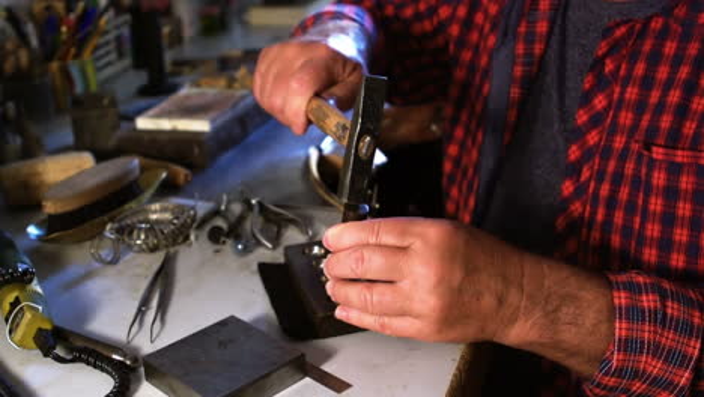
1. i need the depth for the hammer @ (354, 143)
In mm, please. Roughly is fine. Say it as you would aloud.
Eight hundred millimetres.
